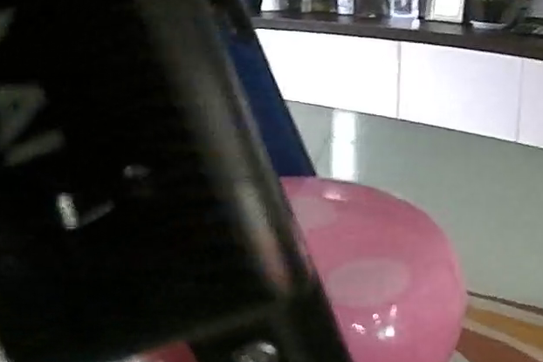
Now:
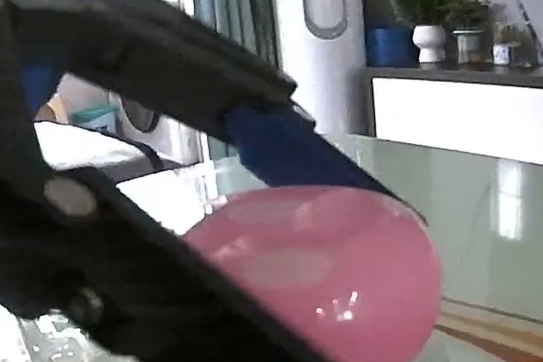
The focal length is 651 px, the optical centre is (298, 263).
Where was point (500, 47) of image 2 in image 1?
out of view
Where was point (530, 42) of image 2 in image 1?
out of view
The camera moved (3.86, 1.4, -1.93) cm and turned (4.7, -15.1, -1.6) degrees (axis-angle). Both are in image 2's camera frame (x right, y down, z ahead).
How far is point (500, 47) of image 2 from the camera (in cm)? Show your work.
Same point in image 1: out of view, so can't triangulate
Estimated depth ≈ 193.6 cm
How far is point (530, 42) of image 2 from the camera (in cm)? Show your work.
Same point in image 1: out of view, so can't triangulate
Estimated depth ≈ 191.2 cm
